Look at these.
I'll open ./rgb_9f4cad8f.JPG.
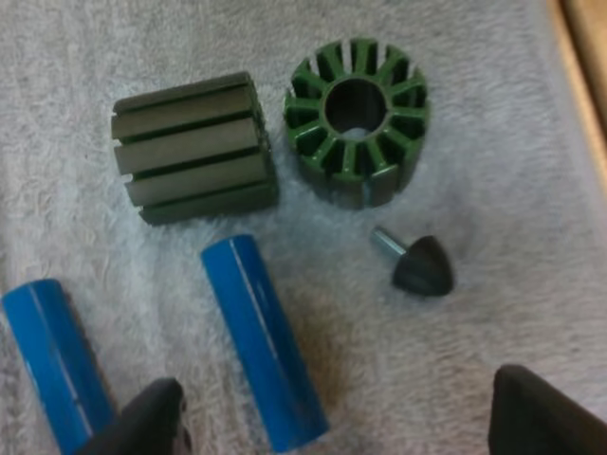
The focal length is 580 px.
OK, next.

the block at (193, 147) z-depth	0.163 metres.
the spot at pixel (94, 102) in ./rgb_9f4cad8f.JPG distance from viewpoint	0.205 metres.
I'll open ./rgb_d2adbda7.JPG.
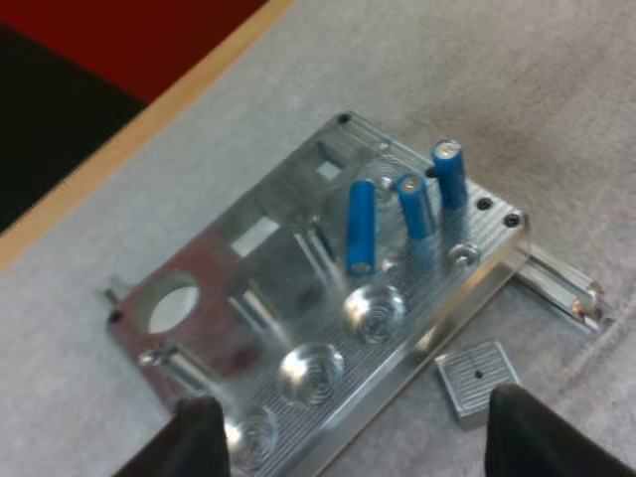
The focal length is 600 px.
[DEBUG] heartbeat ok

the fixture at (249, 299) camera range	0.361 metres.
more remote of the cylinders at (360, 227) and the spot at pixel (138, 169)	The spot at pixel (138, 169).
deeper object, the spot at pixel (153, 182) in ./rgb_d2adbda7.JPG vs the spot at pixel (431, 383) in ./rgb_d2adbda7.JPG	The spot at pixel (153, 182) in ./rgb_d2adbda7.JPG.
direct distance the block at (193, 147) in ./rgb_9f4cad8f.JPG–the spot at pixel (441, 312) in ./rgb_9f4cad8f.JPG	0.091 metres.
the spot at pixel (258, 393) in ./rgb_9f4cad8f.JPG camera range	0.171 metres.
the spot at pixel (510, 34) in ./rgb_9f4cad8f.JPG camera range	0.198 metres.
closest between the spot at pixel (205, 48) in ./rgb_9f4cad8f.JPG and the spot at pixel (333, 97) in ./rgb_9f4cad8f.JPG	The spot at pixel (333, 97) in ./rgb_9f4cad8f.JPG.
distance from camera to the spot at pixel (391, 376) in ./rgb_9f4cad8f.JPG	0.180 metres.
